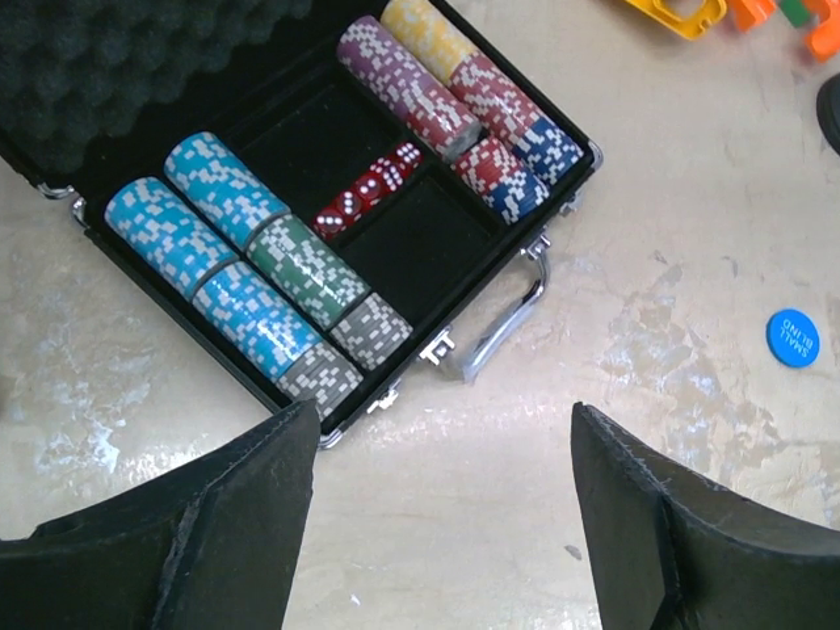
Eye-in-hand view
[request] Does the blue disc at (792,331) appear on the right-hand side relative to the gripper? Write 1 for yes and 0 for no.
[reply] 1
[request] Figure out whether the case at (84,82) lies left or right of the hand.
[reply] left
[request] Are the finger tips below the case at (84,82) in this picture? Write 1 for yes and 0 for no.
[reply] 1
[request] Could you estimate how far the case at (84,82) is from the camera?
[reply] roughly 28.8 centimeters
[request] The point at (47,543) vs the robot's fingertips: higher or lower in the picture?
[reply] lower
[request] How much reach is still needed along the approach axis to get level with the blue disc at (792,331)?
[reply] roughly 22.6 centimeters
